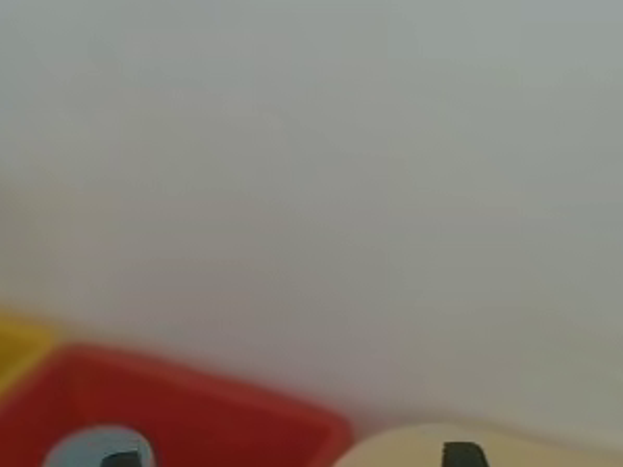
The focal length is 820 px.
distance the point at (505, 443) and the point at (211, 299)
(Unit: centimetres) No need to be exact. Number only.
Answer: 17
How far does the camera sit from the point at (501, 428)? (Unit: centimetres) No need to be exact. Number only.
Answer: 41
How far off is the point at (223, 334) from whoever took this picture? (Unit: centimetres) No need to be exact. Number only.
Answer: 47
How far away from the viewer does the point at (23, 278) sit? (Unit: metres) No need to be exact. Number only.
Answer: 0.52
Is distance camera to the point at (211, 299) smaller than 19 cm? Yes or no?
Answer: no
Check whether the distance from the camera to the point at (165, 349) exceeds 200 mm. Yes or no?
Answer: yes
